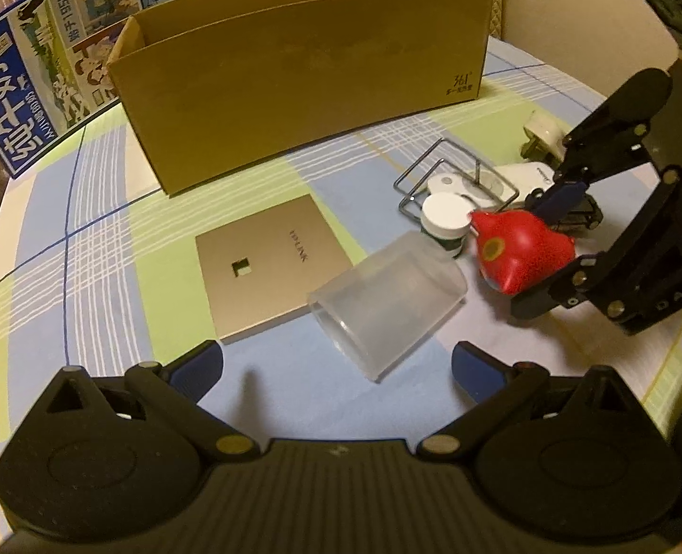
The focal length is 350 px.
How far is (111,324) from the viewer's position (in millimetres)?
203

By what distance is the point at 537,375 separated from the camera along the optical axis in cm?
8.5

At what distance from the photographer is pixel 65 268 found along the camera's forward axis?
235 millimetres

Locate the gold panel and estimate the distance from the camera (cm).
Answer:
(272, 266), 21.2 cm

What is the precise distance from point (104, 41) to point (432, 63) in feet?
1.396

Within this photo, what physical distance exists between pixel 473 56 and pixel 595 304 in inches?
11.13

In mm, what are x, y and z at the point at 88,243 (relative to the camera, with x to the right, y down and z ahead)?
(-220, -26, 248)

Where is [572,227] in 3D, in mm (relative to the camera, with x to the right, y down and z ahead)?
(167, -33, 212)

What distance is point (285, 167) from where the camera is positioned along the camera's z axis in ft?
0.922

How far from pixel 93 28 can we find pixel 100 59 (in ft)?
0.167

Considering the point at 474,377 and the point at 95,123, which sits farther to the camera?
the point at 95,123

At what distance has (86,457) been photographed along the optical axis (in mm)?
47

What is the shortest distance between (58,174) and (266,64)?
0.306 m

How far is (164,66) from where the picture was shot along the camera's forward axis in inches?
7.13

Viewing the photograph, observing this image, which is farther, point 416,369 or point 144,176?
point 144,176

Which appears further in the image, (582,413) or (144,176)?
(144,176)

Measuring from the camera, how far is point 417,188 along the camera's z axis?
25.6 cm

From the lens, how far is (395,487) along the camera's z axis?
2.00 inches
